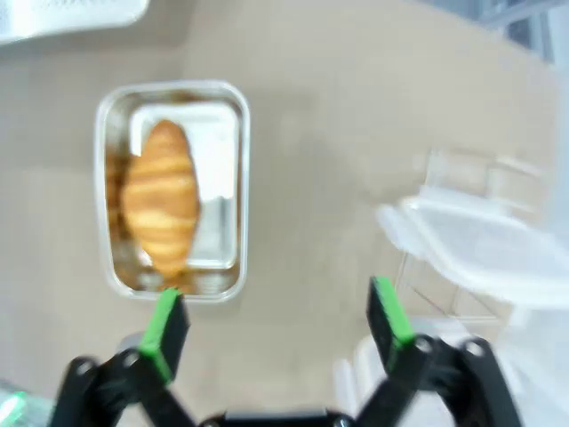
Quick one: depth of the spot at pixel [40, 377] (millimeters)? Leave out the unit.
355
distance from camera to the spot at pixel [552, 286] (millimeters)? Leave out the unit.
181
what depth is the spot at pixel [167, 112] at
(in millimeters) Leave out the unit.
287
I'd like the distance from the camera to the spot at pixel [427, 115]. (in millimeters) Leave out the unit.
303
